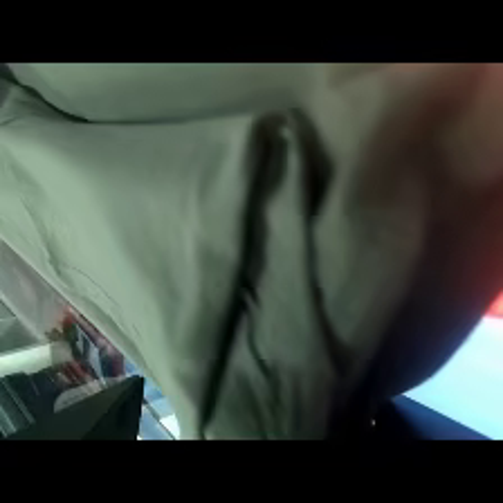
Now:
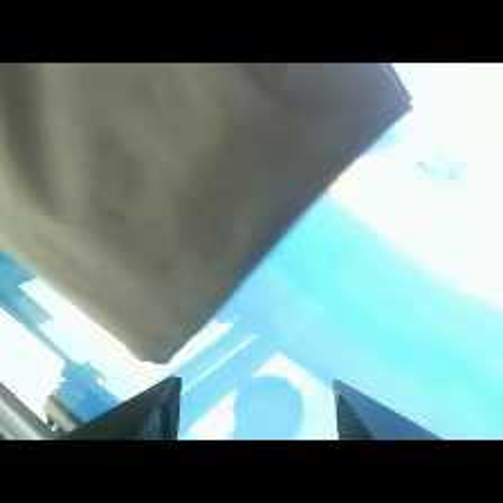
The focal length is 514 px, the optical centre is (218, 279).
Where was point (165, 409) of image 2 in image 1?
on the gripper
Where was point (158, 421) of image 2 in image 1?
on the gripper
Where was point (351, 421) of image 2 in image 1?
on the gripper
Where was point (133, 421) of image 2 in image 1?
on the gripper
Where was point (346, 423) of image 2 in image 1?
on the gripper
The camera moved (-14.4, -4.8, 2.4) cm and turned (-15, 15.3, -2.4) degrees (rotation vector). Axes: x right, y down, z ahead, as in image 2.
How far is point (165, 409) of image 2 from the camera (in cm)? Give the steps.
Match in image 1: it moves with the camera, so can't triangulate
Depth ≈ 14.3 cm
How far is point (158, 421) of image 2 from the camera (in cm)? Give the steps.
Match in image 1: it moves with the camera, so can't triangulate
Depth ≈ 13.7 cm
